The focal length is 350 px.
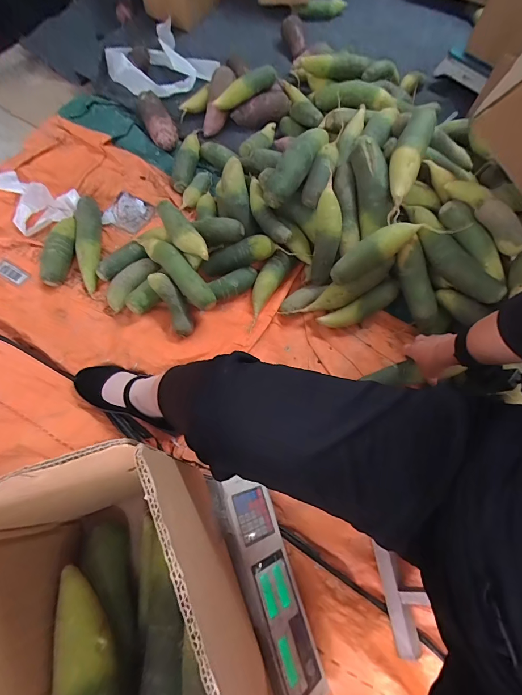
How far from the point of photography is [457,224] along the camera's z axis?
2.311 ft

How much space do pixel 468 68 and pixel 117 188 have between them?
1072 millimetres

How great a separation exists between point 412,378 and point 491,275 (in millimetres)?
275

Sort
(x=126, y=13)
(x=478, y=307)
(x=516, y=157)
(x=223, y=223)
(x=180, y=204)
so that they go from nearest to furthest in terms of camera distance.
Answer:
1. (x=516, y=157)
2. (x=478, y=307)
3. (x=223, y=223)
4. (x=180, y=204)
5. (x=126, y=13)

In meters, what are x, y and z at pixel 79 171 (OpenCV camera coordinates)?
(-0.521, -0.506, 1.005)

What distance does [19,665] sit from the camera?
0.320 meters

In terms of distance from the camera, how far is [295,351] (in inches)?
30.75

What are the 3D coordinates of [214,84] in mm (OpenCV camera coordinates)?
(-147, -825, 1097)

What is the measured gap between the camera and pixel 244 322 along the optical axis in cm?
79.3

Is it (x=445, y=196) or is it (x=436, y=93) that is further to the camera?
(x=436, y=93)

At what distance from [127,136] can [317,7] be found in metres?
0.801

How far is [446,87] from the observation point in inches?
42.27

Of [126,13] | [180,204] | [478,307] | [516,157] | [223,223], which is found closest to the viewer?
[516,157]

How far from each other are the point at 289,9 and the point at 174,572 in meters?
1.664

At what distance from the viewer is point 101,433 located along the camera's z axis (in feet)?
2.206

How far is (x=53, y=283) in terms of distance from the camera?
0.798 metres

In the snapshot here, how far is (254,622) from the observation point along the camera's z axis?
491mm

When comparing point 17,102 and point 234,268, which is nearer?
point 234,268

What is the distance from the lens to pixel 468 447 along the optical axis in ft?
1.093

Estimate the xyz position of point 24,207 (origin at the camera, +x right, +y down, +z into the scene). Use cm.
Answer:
(-57.2, -34.0, 84.6)

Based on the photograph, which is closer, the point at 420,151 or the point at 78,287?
the point at 420,151

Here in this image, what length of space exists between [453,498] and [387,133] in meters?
0.807

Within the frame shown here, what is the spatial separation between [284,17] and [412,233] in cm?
107.7
